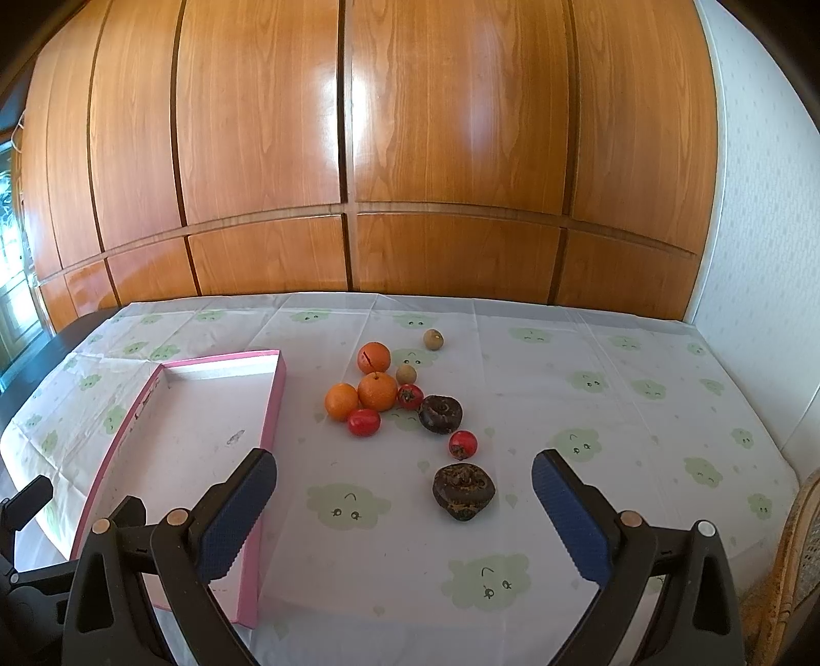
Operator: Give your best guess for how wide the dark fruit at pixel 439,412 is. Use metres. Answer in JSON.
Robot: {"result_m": 0.041}
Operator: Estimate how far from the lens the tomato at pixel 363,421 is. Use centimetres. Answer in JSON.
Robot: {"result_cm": 28.2}
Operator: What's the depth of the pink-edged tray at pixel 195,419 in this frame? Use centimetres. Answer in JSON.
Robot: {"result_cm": 28.8}
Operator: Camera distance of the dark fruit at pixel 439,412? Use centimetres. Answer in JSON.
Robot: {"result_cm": 28.8}
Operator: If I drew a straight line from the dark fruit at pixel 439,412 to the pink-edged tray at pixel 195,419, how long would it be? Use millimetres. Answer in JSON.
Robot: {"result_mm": 264}
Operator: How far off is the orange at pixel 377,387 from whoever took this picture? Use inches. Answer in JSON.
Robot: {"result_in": 12.1}
